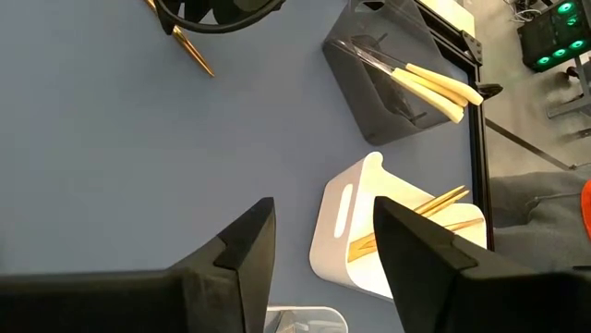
The lateral move that lines the hand up with the glossy utensil handle at x=452, y=110 is 197mm to the right.
The lateral move that lines the hand up with the white tray at x=343, y=190 is 42mm to the right.
